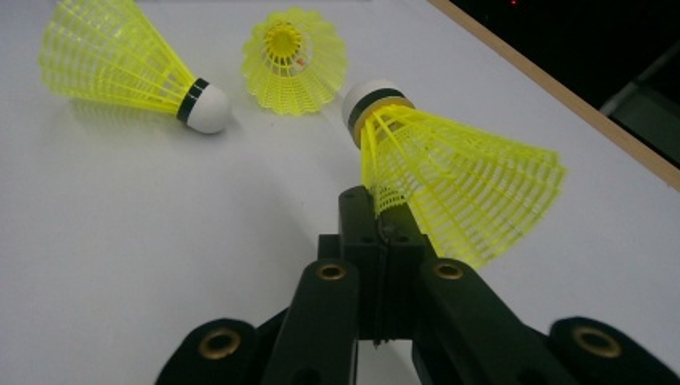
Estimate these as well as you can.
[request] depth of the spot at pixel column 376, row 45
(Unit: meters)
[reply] roughly 0.320 m
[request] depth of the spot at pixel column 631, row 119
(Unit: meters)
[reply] roughly 1.337 m
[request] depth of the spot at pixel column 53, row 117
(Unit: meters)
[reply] roughly 0.181 m
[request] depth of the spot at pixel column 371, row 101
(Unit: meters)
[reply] roughly 0.118 m
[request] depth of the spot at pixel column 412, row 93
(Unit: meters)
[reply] roughly 0.287 m
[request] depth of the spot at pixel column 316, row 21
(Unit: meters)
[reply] roughly 0.206 m
